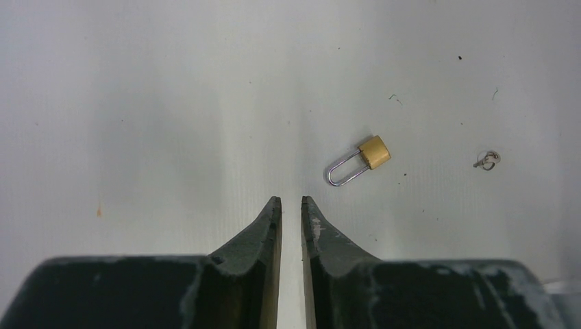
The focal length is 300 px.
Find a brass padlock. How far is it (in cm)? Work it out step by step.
Position in the image: (374, 151)
Opposite edges: (328, 182), (385, 145)
Apparent size = sqrt((385 - 328)^2 + (182 - 145)^2) = 68 px
Physical size: about 7.4 cm
Distance from the camera = focal length * physical size / apparent size = 300 * 7.4 / 68 = 32.6 cm
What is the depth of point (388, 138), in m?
0.338
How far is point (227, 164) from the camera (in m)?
0.308
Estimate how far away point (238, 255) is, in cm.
7.9
